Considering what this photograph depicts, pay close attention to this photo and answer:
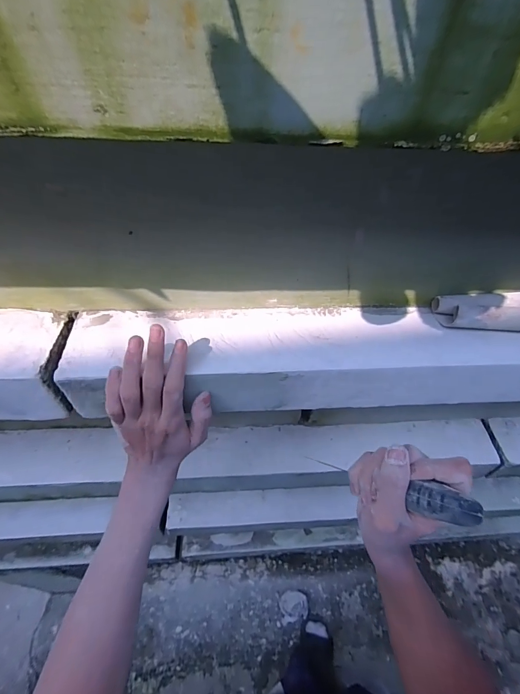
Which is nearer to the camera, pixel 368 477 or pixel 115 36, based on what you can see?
pixel 115 36

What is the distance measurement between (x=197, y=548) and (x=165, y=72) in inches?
41.74

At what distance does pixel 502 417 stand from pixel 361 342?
44.5 centimetres

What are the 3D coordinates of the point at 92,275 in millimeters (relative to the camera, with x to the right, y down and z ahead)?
(-164, -71, 339)

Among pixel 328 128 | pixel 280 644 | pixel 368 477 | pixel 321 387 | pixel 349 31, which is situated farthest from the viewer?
pixel 280 644

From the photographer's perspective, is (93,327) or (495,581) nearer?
(93,327)

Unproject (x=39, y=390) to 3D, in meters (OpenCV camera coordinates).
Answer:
(-0.210, 0.041, 0.333)

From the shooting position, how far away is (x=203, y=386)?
1.108ft

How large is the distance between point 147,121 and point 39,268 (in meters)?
0.236

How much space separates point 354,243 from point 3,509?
87.2cm

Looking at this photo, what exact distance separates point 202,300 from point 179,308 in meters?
0.030

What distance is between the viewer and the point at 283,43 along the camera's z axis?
136 mm

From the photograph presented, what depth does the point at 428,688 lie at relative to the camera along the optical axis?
1.051ft

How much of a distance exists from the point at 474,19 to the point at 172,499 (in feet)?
2.762

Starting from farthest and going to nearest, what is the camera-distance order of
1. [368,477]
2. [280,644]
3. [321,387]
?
[280,644]
[321,387]
[368,477]

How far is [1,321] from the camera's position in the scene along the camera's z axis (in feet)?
1.184

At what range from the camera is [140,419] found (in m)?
0.330

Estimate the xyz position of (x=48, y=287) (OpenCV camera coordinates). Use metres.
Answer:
(-0.211, -0.060, 0.348)

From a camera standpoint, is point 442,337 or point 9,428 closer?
point 442,337

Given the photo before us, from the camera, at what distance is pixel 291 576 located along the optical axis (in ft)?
4.329

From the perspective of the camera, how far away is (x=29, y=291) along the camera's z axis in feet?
1.164

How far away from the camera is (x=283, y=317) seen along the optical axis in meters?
0.376

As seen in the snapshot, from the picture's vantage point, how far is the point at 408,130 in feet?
0.528
